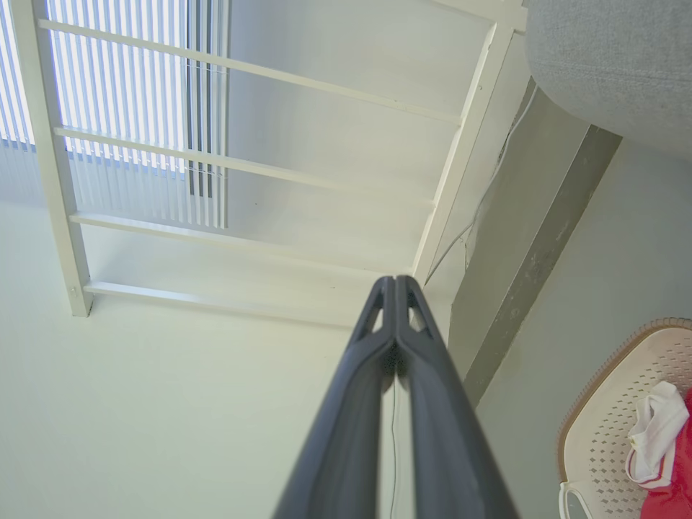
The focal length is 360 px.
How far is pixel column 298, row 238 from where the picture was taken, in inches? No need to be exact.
Looks like 43 in.

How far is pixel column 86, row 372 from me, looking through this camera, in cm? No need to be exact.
I'd say 98 cm.

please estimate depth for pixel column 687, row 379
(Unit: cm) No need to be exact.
About 36 cm from the camera.

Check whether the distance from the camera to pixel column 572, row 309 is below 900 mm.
Yes

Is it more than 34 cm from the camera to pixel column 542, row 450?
Yes

